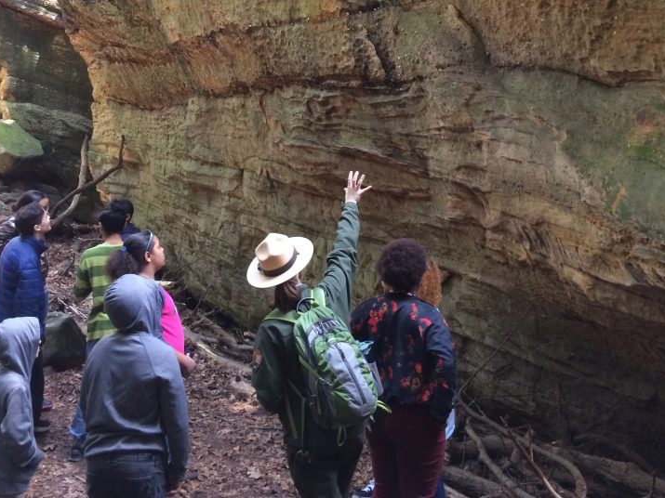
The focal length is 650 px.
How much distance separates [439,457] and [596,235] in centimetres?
160

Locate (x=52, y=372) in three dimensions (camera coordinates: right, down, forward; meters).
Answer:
(-2.84, 1.25, 6.55)

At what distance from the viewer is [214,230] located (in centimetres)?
834

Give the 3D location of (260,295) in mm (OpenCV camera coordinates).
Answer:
(-840, 550, 7612)

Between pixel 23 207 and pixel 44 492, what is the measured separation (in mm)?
2100

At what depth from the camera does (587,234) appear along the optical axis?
3939 mm

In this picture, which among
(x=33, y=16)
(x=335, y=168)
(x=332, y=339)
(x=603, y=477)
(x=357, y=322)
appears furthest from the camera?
(x=33, y=16)

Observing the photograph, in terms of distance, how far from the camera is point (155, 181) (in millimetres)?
9624

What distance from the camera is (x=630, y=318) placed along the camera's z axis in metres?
4.18

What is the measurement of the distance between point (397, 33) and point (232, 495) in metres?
3.63

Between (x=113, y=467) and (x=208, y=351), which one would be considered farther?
(x=208, y=351)

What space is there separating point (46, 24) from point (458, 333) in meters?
12.4

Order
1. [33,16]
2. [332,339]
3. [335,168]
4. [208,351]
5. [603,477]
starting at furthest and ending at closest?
[33,16] > [208,351] > [335,168] > [603,477] > [332,339]

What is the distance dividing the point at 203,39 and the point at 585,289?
5068 millimetres

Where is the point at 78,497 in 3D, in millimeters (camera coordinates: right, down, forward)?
(-1767, 1731, 4493)

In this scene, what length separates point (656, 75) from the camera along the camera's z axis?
353cm

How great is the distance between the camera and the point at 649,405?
4617mm

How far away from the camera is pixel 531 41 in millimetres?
4123

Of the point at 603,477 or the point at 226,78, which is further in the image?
the point at 226,78

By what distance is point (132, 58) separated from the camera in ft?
30.8

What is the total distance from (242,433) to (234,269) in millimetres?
2788

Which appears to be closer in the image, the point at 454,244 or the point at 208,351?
the point at 454,244

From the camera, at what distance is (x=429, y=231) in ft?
17.5
